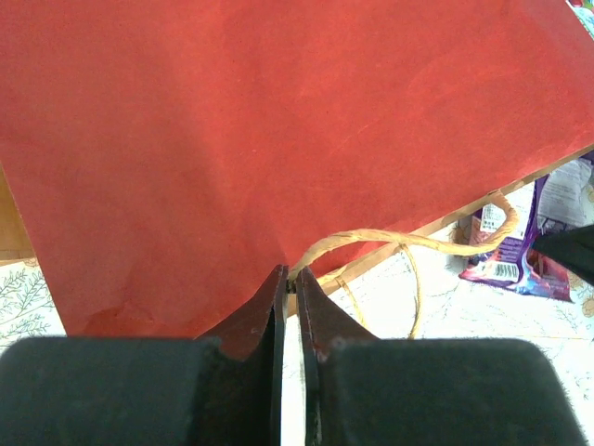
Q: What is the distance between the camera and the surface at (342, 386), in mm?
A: 34 millimetres.
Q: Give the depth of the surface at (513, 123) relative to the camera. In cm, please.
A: 18.8 centimetres.
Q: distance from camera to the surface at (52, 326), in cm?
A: 28.8 centimetres.
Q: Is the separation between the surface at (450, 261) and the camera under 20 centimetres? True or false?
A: False.
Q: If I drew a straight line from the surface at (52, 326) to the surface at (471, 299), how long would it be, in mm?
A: 377 millimetres.
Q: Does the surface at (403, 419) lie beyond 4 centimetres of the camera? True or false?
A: False.
